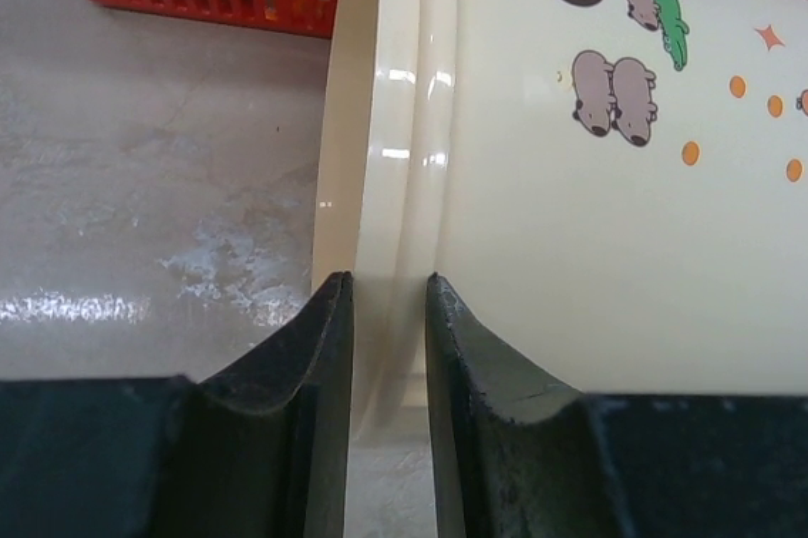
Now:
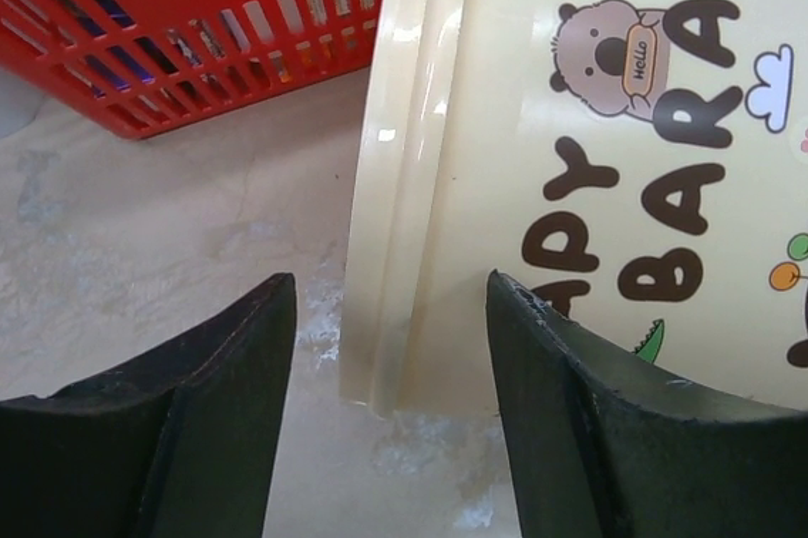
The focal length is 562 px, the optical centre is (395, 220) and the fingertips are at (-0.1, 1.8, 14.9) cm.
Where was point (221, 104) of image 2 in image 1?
[197, 10]
